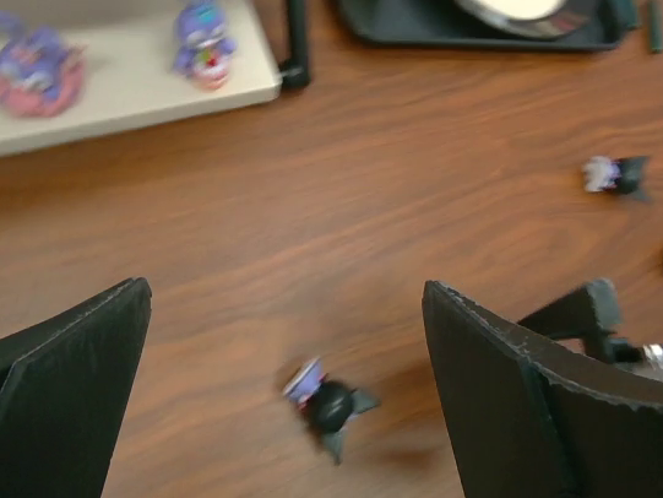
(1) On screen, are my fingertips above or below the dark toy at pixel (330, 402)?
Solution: above
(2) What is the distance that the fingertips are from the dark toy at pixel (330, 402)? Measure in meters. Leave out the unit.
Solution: 0.206
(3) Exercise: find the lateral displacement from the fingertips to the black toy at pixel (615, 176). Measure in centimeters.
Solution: right 30.5
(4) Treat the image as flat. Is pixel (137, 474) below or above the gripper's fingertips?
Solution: below
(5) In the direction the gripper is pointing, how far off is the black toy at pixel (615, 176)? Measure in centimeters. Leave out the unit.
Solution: 24.8
